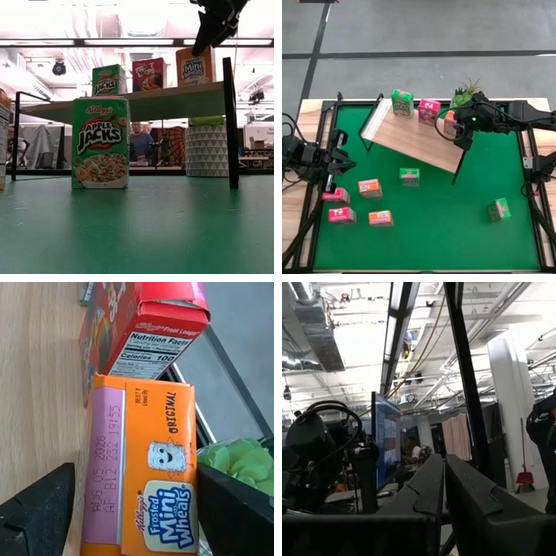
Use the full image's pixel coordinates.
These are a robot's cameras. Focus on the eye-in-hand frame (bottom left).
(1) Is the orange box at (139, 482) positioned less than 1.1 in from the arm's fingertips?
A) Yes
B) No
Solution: A) Yes
